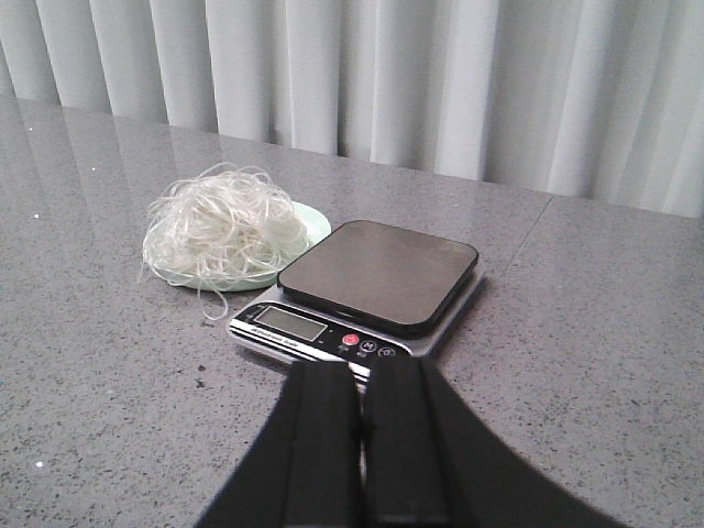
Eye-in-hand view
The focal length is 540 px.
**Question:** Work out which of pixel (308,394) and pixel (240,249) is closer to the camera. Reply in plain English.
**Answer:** Measured from the camera, the closer of pixel (308,394) and pixel (240,249) is pixel (308,394).

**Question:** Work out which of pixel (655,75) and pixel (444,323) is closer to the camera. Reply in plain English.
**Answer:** Measured from the camera, the closer of pixel (655,75) and pixel (444,323) is pixel (444,323).

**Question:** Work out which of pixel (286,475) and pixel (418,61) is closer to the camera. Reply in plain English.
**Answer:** Measured from the camera, the closer of pixel (286,475) and pixel (418,61) is pixel (286,475).

